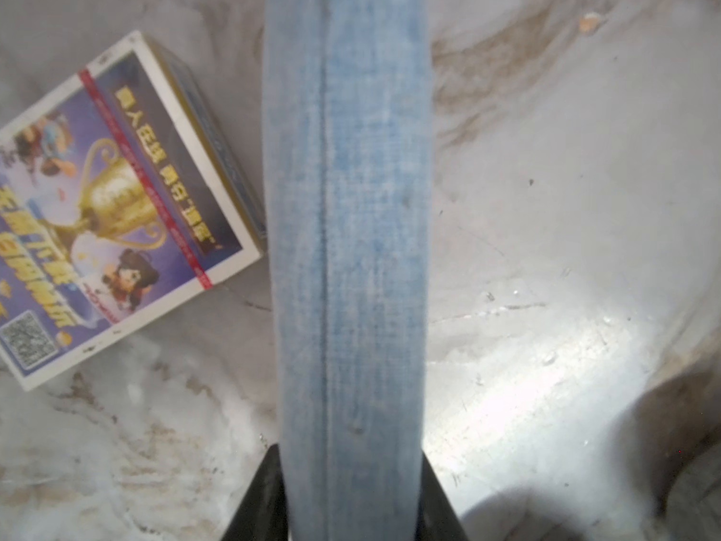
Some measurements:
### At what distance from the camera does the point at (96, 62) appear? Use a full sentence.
The distance from the camera to the point at (96, 62) is 7.4 centimeters.

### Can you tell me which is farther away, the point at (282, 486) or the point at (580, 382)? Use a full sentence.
From the camera's viewpoint, the farther of the point at (282, 486) and the point at (580, 382) is the point at (580, 382).

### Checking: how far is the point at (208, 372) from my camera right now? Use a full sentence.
The depth of the point at (208, 372) is 10.6 centimeters.

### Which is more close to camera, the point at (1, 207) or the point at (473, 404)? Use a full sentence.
In this photo, of the point at (1, 207) and the point at (473, 404), the one closer to the camera is the point at (1, 207).

